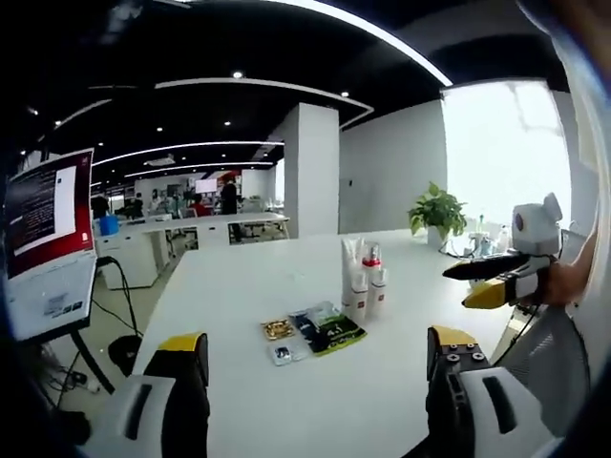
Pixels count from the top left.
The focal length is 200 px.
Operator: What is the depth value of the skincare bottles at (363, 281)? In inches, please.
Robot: Somewhere near 15.4 in.
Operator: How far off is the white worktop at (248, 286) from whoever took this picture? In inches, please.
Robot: It's 22.7 in away.
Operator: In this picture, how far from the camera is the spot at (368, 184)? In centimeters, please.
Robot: Around 322.7 cm.
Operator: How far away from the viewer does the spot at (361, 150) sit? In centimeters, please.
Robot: Its depth is about 329.1 cm.
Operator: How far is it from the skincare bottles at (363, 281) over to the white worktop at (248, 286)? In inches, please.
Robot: Around 13.9 in, point to point.
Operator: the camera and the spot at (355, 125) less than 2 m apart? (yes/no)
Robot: no
